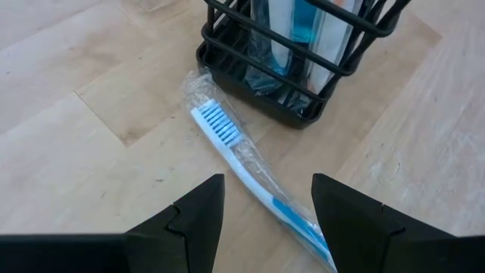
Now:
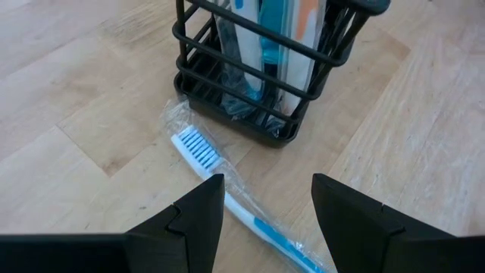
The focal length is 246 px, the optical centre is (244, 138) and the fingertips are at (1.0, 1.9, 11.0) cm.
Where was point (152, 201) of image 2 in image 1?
[169, 174]
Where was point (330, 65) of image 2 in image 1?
[373, 36]
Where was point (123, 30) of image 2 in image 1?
out of view
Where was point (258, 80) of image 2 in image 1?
[285, 56]
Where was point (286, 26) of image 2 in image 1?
out of view
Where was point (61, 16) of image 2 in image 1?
out of view
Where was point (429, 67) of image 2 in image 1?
[460, 56]
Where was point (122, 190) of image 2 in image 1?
[139, 161]
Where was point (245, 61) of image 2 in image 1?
[275, 30]
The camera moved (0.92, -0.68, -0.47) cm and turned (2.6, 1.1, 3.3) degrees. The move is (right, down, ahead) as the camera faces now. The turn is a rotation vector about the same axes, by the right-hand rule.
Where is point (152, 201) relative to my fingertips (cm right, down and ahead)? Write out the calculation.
In image 1: (169, 174)
Lens distortion: small
Without the rotation = (169, 174) rotated by (-2.6, -1.1, -3.3) degrees = (166, 190)
Parallax in x = 166 - 152 = 14 px
Pixels from centre = 166 - 244 = -78 px
Depth = (focal length * move right - pixels from centre * move ahead) / parallax = (246 * 0.92 - (-78) * (-0.47)) / 14 = (226.32 - 36.66) / 14 = 189.66 / 14 = 13.5 cm
Right of the camera = (x - centre x) * depth / focal length = (152 - 244) * 13.5 / 246 = -5.0 cm
Down from the camera = (y - centre y) * depth / focal length = (201 - 138) * 13.5 / 246 = 3.5 cm
From the fingertips = (right, down, depth) - fingertips = (-5.0, 3.5, 13.5) - (1.0, 1.9, 11.0) = (-6.0, 1.6, 2.5) cm
Would closing now pinch that exact spot? no
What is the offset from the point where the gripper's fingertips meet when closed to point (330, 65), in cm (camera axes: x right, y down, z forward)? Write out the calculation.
In image 1: (373, 36)
Lens distortion: small
Without the rotation = (373, 36) rotated by (-2.6, -1.1, -3.3) degrees = (359, 43)
Parallax in x = 359 - 330 = 29 px
Pixels from centre = 359 - 244 = 115 px
Depth = (focal length * move right - pixels from centre * move ahead) / parallax = (246 * 0.92 - 115 * (-0.47)) / 29 = (226.32 - (-54.05)) / 29 = 280.37 / 29 = 9.7 cm
Right of the camera = (x - centre x) * depth / focal length = (330 - 244) * 9.7 / 246 = 3.4 cm
Down from the camera = (y - centre y) * depth / focal length = (65 - 138) * 9.7 / 246 = -2.9 cm
From the fingertips = (right, down, depth) - fingertips = (3.4, -2.9, 9.7) - (1.0, 1.9, 11.0) = (2.4, -4.8, -1.3) cm
Would closing now pinch that exact spot? no
